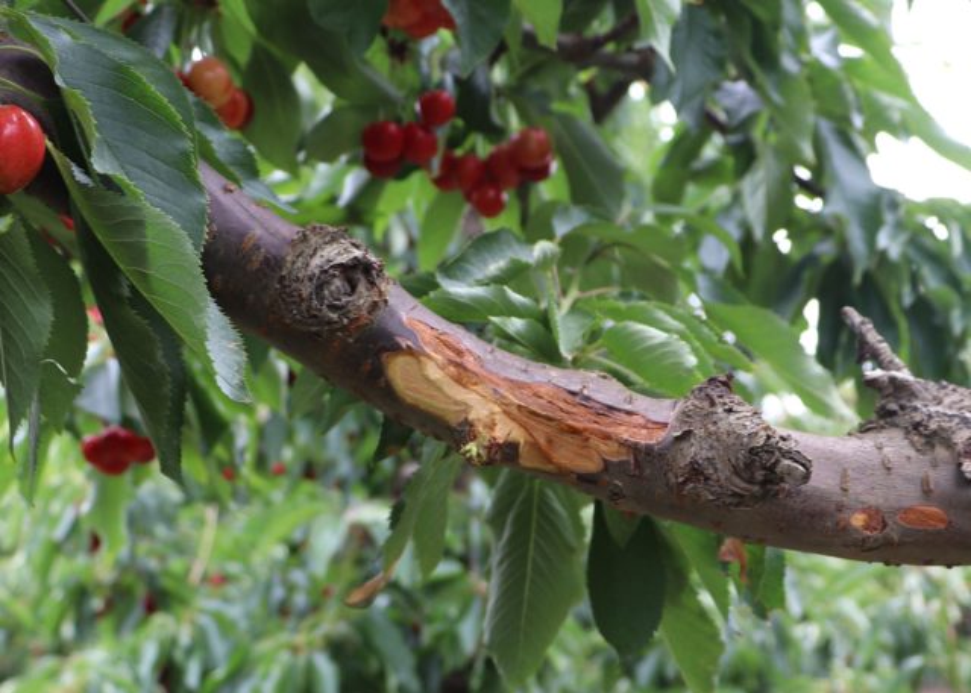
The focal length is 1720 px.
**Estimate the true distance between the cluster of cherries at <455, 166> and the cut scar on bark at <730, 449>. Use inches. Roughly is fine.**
Roughly 16 in in a straight line.

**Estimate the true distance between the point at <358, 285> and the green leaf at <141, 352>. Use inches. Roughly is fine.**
Roughly 3 in in a straight line.

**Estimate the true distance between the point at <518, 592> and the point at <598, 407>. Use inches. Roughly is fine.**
Roughly 7 in in a straight line.

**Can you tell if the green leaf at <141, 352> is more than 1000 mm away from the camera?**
nope

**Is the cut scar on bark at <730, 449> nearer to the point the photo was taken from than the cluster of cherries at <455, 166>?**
yep

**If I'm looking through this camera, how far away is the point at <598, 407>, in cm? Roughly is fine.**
Looks like 57 cm.

